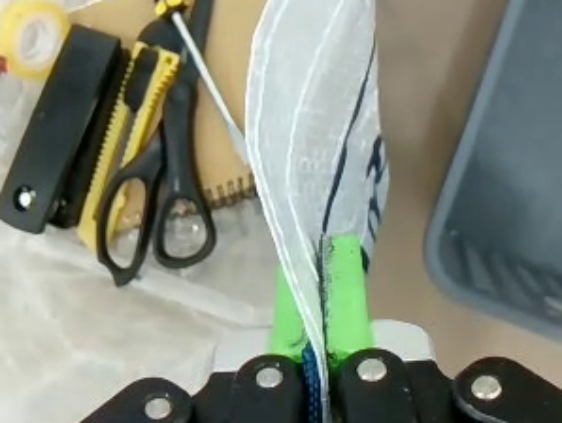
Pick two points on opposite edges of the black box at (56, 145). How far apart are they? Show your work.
True size ≈ 10.9 cm
Endpoints: (28, 231), (95, 30)
Size in the image = sqrt((95 - 28)^2 + (231 - 30)^2) = 212 px
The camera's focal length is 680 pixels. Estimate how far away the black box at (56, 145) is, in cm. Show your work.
Distance = focal length * true size / size in the image = 680 * 10.9 / 212 = 35.0 cm
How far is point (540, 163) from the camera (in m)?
0.386
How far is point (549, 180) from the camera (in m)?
0.384
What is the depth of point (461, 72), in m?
0.397
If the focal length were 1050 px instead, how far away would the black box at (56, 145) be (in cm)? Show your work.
Distance = focal length * true size / size in the image = 1050 * 10.9 / 212 = 54.0 cm
